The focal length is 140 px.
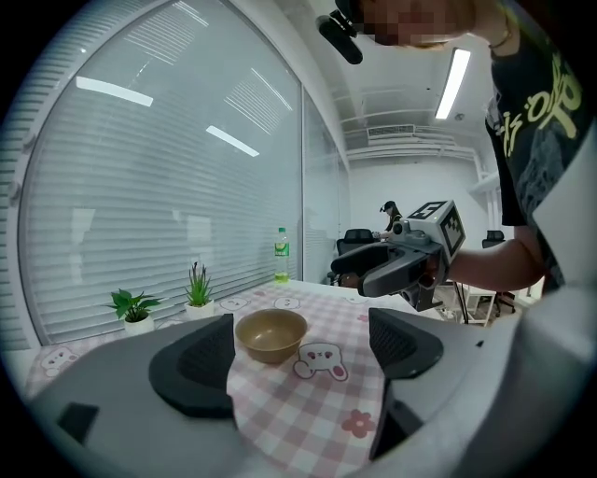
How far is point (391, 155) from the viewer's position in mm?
2352

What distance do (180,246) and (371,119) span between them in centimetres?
358.9

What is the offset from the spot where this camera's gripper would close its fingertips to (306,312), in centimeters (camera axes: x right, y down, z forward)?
(0.8, 13.4, 23.6)

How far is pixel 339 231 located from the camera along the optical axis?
184.0cm

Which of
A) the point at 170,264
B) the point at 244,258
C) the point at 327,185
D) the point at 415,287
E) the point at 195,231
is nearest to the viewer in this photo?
the point at 415,287

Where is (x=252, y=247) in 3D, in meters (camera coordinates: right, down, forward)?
(-0.195, 0.028, 0.549)

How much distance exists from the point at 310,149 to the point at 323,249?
86.0cm

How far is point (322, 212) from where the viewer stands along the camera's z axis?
4.079 feet

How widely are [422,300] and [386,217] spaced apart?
3.03 meters

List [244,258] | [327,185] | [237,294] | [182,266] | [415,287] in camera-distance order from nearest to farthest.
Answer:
[415,287], [182,266], [237,294], [244,258], [327,185]

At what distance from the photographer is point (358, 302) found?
396 mm

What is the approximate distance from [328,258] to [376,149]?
8.205ft

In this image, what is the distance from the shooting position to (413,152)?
2.06 metres

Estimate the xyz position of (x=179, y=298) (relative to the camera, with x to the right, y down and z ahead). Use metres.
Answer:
(-0.331, 0.157, 0.298)

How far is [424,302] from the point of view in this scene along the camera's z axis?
0.513ft

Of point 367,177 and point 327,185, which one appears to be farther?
point 367,177

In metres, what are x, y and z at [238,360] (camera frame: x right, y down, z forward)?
(-0.098, 0.190, 0.172)

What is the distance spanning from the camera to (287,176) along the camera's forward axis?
74.8 cm

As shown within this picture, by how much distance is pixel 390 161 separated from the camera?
261.2 cm

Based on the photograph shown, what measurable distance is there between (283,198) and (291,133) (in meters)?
0.47

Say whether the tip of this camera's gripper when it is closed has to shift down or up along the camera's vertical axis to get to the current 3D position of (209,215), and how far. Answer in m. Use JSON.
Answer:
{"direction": "up", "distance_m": 0.133}

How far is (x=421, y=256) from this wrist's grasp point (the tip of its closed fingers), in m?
0.14

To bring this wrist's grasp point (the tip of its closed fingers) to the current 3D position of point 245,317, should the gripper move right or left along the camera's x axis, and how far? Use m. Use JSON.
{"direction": "left", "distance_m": 0.107}

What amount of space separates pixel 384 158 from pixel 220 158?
3535 millimetres

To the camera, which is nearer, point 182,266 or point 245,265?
point 182,266

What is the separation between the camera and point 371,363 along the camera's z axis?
0.16 metres

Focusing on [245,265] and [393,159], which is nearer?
[245,265]
